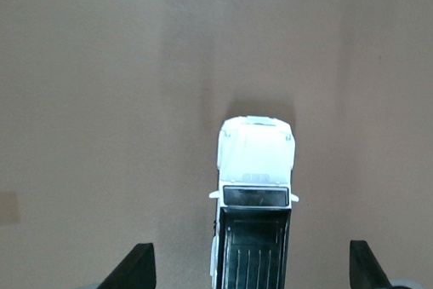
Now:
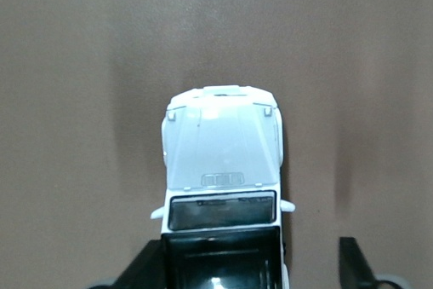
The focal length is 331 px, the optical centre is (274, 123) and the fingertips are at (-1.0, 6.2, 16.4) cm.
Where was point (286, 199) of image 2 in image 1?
[292, 193]
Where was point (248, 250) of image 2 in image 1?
[271, 221]
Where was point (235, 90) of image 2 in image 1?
[267, 121]
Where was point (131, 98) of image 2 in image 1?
[185, 118]
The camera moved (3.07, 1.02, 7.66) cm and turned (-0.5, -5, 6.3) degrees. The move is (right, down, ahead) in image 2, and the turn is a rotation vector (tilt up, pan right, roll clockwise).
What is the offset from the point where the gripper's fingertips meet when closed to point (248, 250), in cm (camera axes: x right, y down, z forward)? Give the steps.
Match in image 1: (271, 221)
Lens distortion: small
Without the rotation = (271, 221) rotated by (0.5, 5, -6.3) degrees = (311, 216)
Disparity in x = 311 - 248 = 63 px
Pixels from centre = 311 - 274 = 37 px
Depth = (focal length * move right - pixels from centre * move ahead) / disparity = (331 * 3.07 - 37 * 7.66) / 63 = (1016.17 - 283.42) / 63 = 732.75 / 63 = 11.6 cm
Right of the camera = (x - centre x) * depth / focal length = (248 - 274) * 11.6 / 331 = -0.9 cm
Down from the camera = (y - centre y) * depth / focal length = (250 - 123) * 11.6 / 331 = 4.5 cm
From the fingertips = (right, down, depth) - fingertips = (-0.9, 4.5, 11.6) - (-1.0, 6.2, 16.4) = (0.1, -1.7, -4.8) cm
Between the fingers? no
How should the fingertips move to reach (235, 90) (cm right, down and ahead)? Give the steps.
Match in image 1: (267, 121)
Lens distortion: small
Without the rotation = (267, 121) rotated by (0.5, 5, -6.3) degrees = (296, 117)
Disparity in x = 296 - 235 = 61 px
Pixels from centre = 296 - 274 = 22 px
Depth = (focal length * move right - pixels from centre * move ahead) / disparity = (331 * 3.07 - 22 * 7.66) / 61 = (1016.17 - 168.52) / 61 = 847.65 / 61 = 13.9 cm
Right of the camera = (x - centre x) * depth / focal length = (235 - 274) * 13.9 / 331 = -1.6 cm
Down from the camera = (y - centre y) * depth / focal length = (90 - 123) * 13.9 / 331 = -1.4 cm
From the fingertips = (right, down, depth) - fingertips = (-1.6, -1.4, 13.9) - (-1.0, 6.2, 16.4) = (-0.6, -7.6, -2.5) cm
Between the fingers? no
